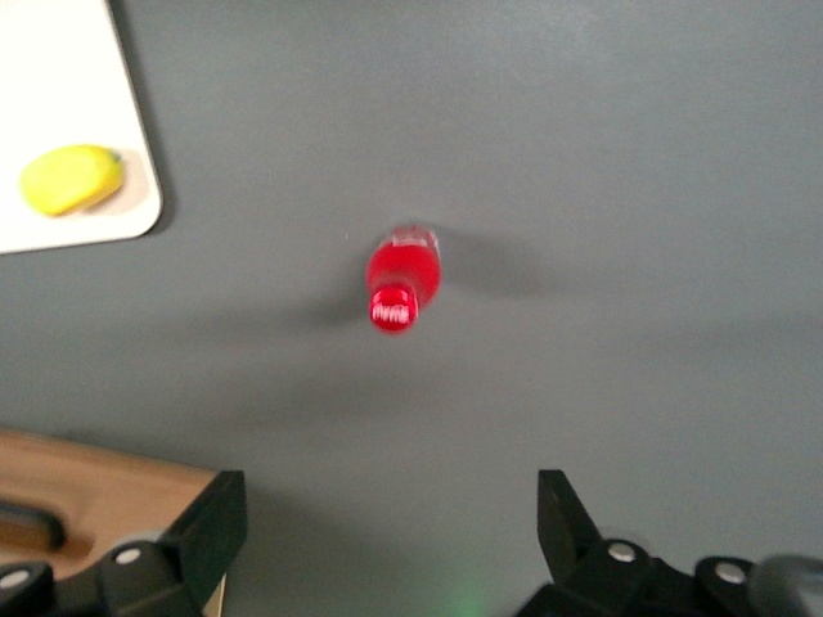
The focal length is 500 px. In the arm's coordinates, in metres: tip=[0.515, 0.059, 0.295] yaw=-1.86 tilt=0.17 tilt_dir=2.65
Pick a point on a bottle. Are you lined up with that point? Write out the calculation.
Bottle: at (401, 279)
Going straight down, the gripper lands at: (418, 272)
Offset right in the image ≈ -0.004 m
Offset up in the image ≈ 0.029 m
Image right, in the arm's axes = (cos(yaw), sin(yaw)) = (cos(-1.86), sin(-1.86)) = (-0.285, -0.958)
Image up, in the arm's axes = (-sin(yaw), cos(yaw)) = (0.958, -0.285)
Move = offset right × image right + offset up × image up = -0.004 × (-0.285, -0.958) + 0.029 × (0.958, -0.285) = (0.029, -0.004) m
Goal = tip + move = (0.515, 0.059) + (0.029, -0.004) = (0.544, 0.055) m
Length of the move = √(0.029² + (-0.004)²) = 0.029 m
Lined up (within 0.02 m)? 0.029 ≥ 0.02, so no
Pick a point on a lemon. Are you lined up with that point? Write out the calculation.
Lemon: at (71, 180)
Going straight down, the gripper lands at: (418, 272)
Offset right in the image ≈ -0.275 m
Offset up in the image ≈ 0.087 m
Image right, in the arm's axes = (cos(yaw), sin(yaw)) = (cos(-1.86), sin(-1.86)) = (-0.285, -0.958)
Image up, in the arm's axes = (-sin(yaw), cos(yaw)) = (0.958, -0.285)
Move = offset right × image right + offset up × image up = -0.275 × (-0.285, -0.958) + 0.087 × (0.958, -0.285) = (0.162, 0.239) m
Goal = tip + move = (0.515, 0.059) + (0.162, 0.239) = (0.677, 0.298) m
Length of the move = √(0.162² + 0.239²) = 0.289 m
Lined up (within 0.02 m)? 0.289 ≥ 0.02, so no
